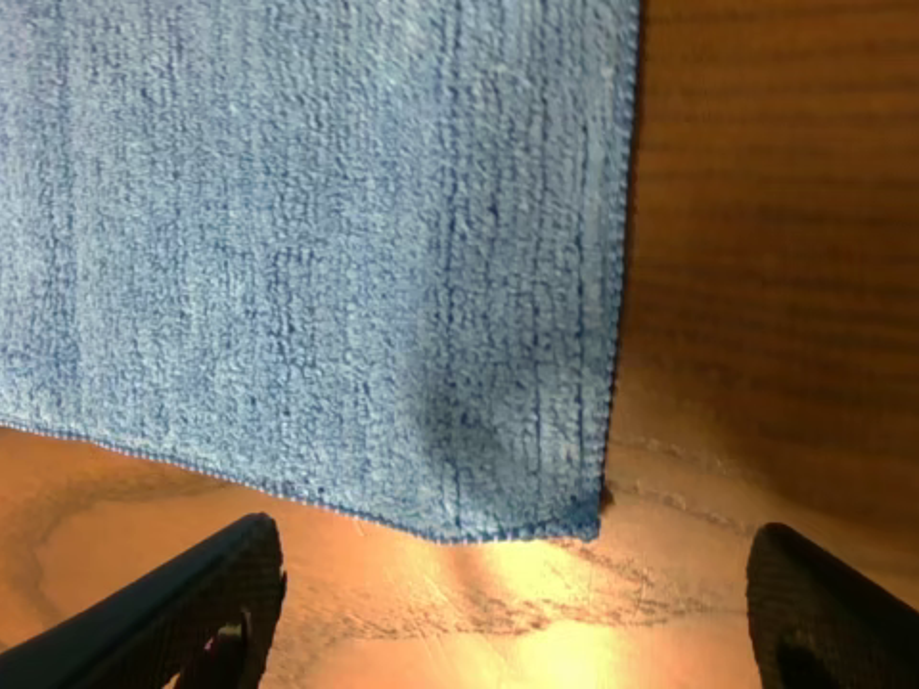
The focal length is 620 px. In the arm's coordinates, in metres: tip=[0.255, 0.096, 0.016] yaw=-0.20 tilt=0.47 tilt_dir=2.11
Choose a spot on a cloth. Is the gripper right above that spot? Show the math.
Cloth: at (263, 201)
Spot straight below the gripper: (556, 510)
Offset right in the picture ≈ -0.068 m
Offset up in the picture ≈ 0.062 m
Picture right, in the arm's axes = (cos(yaw), sin(yaw)) = (cos(-0.20), sin(-0.20)) = (0.980, -0.199)
Picture up, in the arm's axes = (-sin(yaw), cos(yaw)) = (0.199, 0.980)
Move = offset right × picture right + offset up × picture up = -0.068 × (0.980, -0.199) + 0.062 × (0.199, 0.980) = (-0.054, 0.074) m
Goal = tip + move = (0.255, 0.096) + (-0.054, 0.074) = (0.201, 0.170) m
Distance to move = √((-0.054)² + 0.074²) = 0.092 m
Lined up (within 0.02 m)? 0.092 ≥ 0.02, so no
